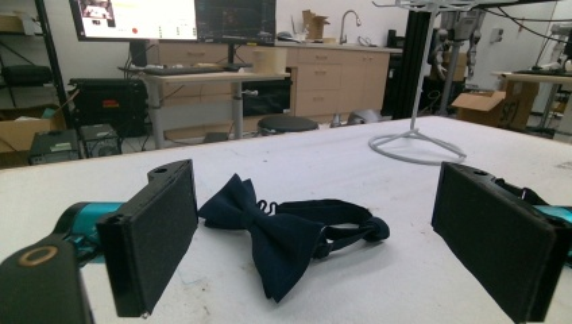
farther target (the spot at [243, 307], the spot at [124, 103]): the spot at [124, 103]
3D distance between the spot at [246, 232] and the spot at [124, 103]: 2597 millimetres
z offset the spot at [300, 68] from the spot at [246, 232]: 2691 millimetres
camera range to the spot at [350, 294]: 174 millimetres
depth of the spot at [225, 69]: 1707 millimetres
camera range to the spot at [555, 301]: 176 millimetres
